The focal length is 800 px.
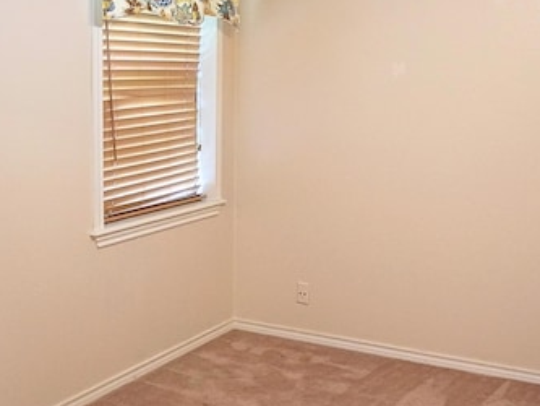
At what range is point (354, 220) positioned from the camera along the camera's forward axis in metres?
4.12

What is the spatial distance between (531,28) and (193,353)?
229 centimetres

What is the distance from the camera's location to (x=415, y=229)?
3.96 metres

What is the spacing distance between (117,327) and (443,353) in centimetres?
159

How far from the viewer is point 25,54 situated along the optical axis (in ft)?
10.0

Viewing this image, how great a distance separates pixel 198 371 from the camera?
3900 millimetres

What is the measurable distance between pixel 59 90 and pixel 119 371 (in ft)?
4.33

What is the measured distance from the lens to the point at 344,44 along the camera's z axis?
3.99 meters

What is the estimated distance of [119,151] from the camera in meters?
3.69

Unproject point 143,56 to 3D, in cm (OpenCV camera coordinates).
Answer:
(-59, -69, 373)

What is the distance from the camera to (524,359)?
3783mm

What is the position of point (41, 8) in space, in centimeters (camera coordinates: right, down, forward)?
(-88, -75, 309)

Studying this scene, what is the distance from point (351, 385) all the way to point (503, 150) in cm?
130

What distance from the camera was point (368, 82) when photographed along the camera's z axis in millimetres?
3948

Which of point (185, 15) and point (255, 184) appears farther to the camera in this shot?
point (255, 184)

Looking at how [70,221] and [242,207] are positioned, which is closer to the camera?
[70,221]

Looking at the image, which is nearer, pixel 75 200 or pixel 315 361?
pixel 75 200

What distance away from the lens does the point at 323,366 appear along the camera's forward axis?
397 cm

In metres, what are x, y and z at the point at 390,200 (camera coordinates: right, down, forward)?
(0.60, -0.01, 4.00)

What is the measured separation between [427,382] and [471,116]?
1265 mm

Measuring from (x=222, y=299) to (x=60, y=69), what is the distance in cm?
171
